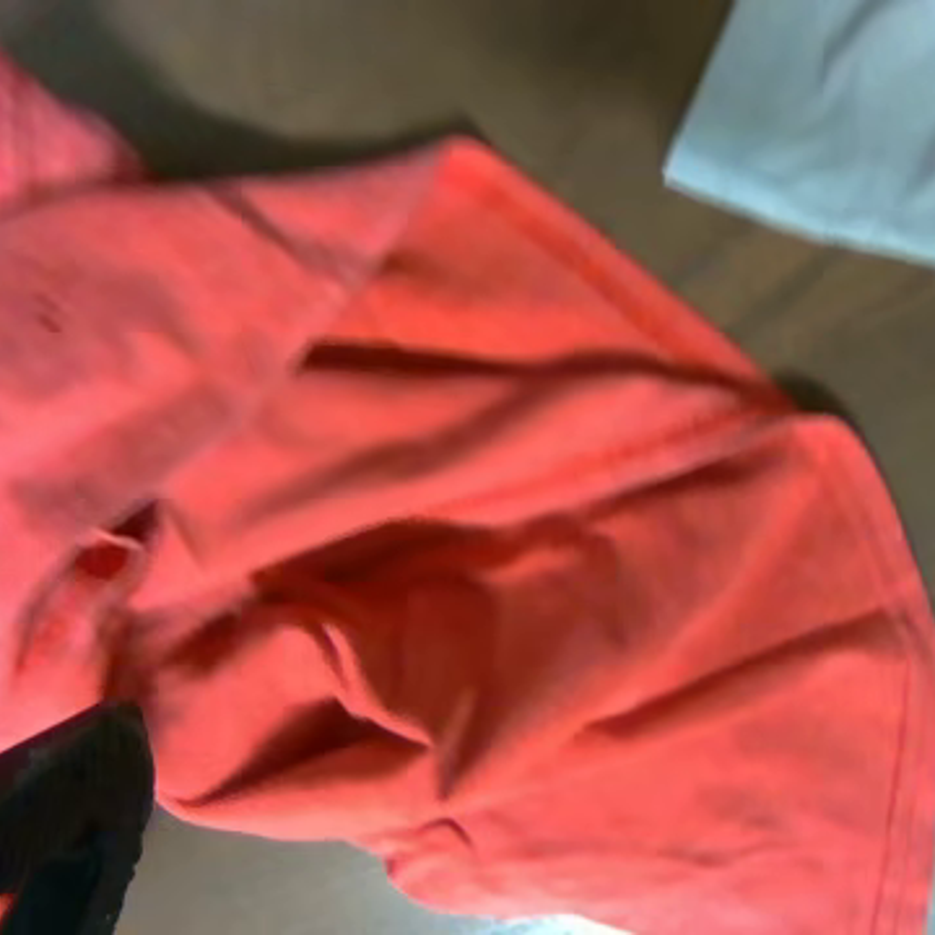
Gripper needs to go left or right to reach the orange cloth at (x=281, y=455)?
Answer:
Confirmed: left.
Tell me the along-axis distance from the gripper's tips to the orange cloth at (x=281, y=455).
Answer:
Looks like 139 mm.
